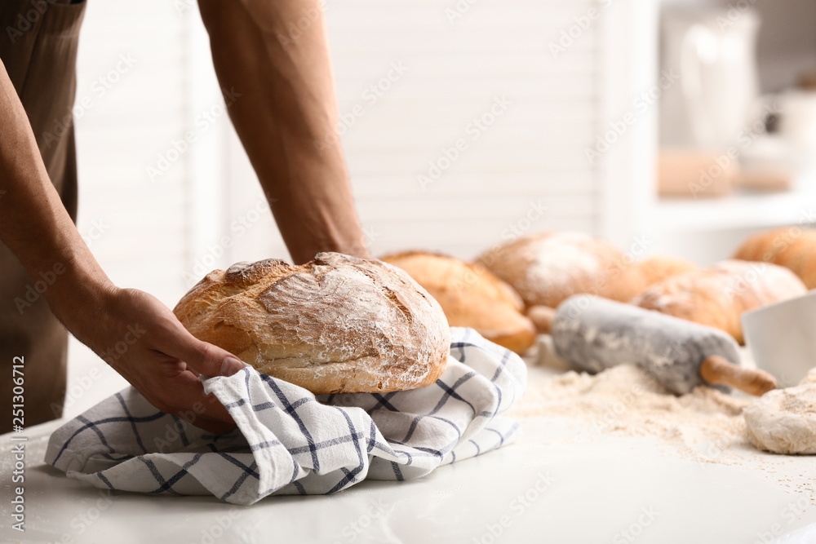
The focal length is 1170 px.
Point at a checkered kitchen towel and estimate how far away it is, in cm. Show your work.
Position in the image: (297, 432)
Endpoints: (49, 462), (522, 393)
Size in the image = sqrt((522 - 49)**2 + (462 - 393)**2) = 478 px
Physical size ~ 40.6 cm
Distance from the camera = focal length * physical size / size in the image = 1170 * 40.6 / 478 = 99.4 cm
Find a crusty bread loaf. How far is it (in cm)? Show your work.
Position in the image: (323, 324)
Endpoints: (179, 302), (448, 341)
Size in the image = sqrt((448 - 179)**2 + (341 - 302)**2) = 272 px
Physical size ~ 22.8 cm
Distance from the camera = focal length * physical size / size in the image = 1170 * 22.8 / 272 = 98.1 cm
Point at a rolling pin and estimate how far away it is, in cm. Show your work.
Position in the image: (649, 347)
Endpoints: (552, 319), (773, 379)
Size in the image = sqrt((773 - 552)**2 + (379 - 319)**2) = 229 px
Physical size ~ 26.1 cm
Distance from the camera = focal length * physical size / size in the image = 1170 * 26.1 / 229 = 133.3 cm
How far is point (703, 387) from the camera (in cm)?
126.6
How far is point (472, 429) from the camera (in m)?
1.031
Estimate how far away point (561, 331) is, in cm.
145.5
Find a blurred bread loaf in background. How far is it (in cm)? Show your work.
Position in the image: (722, 293)
Endpoints: (632, 302), (802, 283)
Size in the image = sqrt((802 - 632)**2 + (302 - 283)**2) = 171 px
Physical size ~ 22.2 cm
Distance from the camera = focal length * physical size / size in the image = 1170 * 22.2 / 171 = 151.9 cm
